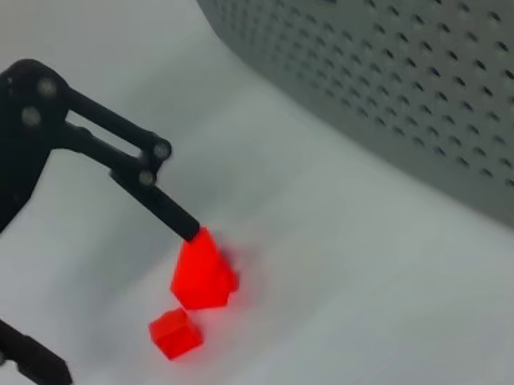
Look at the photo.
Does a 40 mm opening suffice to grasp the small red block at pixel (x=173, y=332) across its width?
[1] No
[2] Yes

2

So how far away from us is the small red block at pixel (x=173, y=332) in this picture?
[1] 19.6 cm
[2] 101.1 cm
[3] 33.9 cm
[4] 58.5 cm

3

